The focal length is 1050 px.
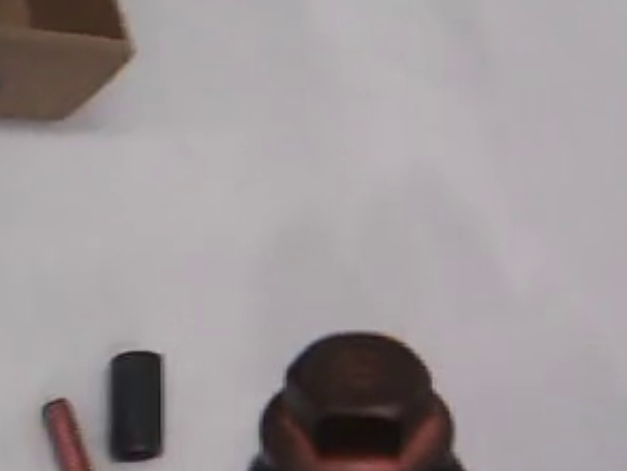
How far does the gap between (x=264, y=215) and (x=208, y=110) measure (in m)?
0.05

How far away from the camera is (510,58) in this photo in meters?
0.63

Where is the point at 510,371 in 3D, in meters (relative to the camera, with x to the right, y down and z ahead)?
(0.097, 0.067, 0.517)

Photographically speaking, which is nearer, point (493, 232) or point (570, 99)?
point (493, 232)

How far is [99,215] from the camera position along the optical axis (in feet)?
1.28

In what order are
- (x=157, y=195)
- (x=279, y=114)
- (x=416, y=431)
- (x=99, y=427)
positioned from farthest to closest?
(x=279, y=114) > (x=157, y=195) > (x=99, y=427) > (x=416, y=431)

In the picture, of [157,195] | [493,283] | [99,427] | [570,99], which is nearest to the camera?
[99,427]

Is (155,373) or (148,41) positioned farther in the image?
(148,41)

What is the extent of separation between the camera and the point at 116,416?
14.05 inches

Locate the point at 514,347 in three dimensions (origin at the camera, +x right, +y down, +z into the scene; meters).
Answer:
(0.101, 0.056, 0.527)

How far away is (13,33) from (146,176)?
0.10m

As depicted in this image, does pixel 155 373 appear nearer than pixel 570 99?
Yes

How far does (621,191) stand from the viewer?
2.164 ft

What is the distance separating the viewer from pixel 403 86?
0.55 metres

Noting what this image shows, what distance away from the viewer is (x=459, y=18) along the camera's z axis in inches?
23.83

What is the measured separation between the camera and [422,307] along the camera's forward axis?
492 mm

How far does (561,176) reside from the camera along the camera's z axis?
2.025 feet

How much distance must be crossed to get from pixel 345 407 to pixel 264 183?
0.36m

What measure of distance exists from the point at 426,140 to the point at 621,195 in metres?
0.18

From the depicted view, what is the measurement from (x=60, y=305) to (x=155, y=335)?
0.125ft

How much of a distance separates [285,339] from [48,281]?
10.4cm

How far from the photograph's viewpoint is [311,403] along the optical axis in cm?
10.0

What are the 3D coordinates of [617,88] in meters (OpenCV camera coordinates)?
(0.204, -0.098, 0.706)
